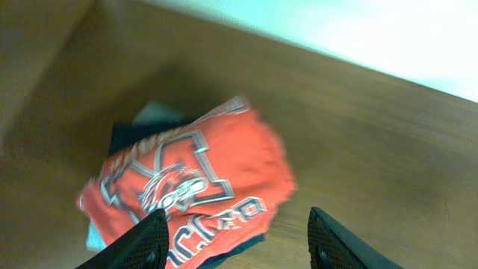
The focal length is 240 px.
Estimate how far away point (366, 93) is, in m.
0.55
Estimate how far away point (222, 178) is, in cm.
31.0
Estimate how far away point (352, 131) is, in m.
0.52
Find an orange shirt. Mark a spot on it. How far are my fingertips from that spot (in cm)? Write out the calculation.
Where the fingertips would meet: pixel (237, 221), depth: about 9.5 cm
Orange shirt: pixel (205, 171), depth: about 30.6 cm
Forward = object depth - fingertip depth = 30.6 - 9.5 = 21.1 cm
Right of the fingertips: about -4.3 cm
Down from the fingertips: about 1.2 cm
Straight-line distance = sqrt(forward^2 + right^2 + down^2) = sqrt(21.1^2 + (-4.3)^2 + 1.2^2) = 21.6 cm
